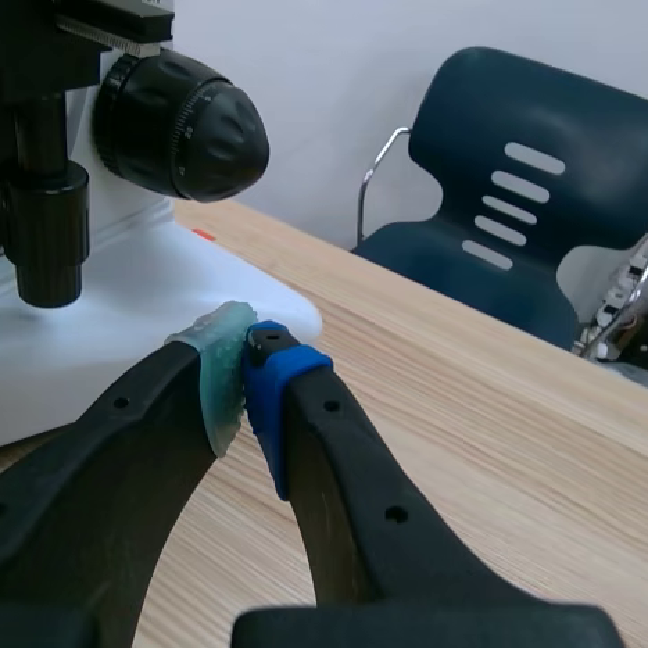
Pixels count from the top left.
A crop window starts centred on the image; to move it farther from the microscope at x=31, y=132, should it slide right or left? right
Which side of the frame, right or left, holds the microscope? left
